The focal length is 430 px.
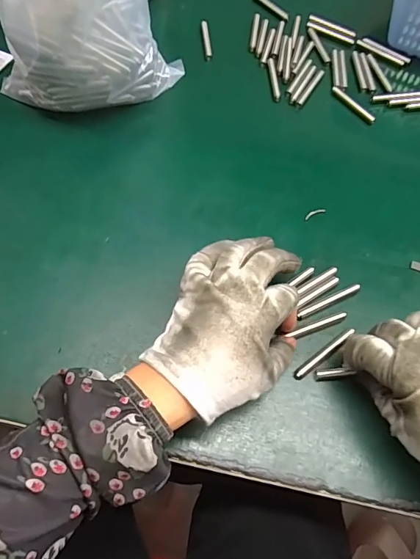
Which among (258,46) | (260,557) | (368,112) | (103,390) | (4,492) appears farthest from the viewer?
(258,46)

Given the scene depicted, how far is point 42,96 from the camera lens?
0.41 m

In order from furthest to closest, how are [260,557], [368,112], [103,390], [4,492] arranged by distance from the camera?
[368,112] → [260,557] → [103,390] → [4,492]

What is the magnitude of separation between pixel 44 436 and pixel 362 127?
15.86 inches

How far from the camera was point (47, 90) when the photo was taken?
399 mm

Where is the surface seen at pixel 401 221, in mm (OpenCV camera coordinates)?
(170, -51, 378)

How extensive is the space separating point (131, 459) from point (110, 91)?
321 mm

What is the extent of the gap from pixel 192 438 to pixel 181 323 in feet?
0.27

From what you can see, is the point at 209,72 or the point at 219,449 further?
the point at 209,72

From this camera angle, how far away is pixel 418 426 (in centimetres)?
24.9

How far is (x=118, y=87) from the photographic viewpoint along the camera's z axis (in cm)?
39.5

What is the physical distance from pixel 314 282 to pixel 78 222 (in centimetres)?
21.5

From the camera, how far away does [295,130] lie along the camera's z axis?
1.423ft

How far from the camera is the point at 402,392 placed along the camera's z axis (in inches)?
9.93

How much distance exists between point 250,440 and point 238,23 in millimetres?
458

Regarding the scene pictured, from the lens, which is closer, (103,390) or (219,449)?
(103,390)

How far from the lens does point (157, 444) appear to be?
241mm

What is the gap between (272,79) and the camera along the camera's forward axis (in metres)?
0.46

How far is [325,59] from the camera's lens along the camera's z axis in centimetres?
47.4

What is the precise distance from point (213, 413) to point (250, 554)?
0.17 metres

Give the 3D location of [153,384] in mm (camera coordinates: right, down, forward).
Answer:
(-34, 63, 253)

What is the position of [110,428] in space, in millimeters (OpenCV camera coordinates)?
(-55, 83, 235)
